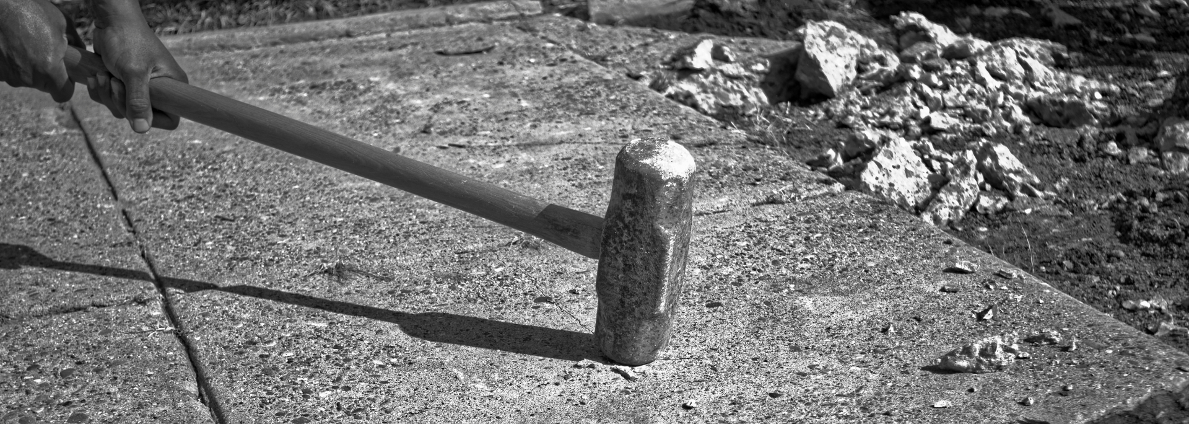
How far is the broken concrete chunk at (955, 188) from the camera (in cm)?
342.6
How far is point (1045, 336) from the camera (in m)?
2.562
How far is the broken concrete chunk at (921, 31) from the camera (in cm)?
500.0
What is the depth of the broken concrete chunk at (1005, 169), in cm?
353.3
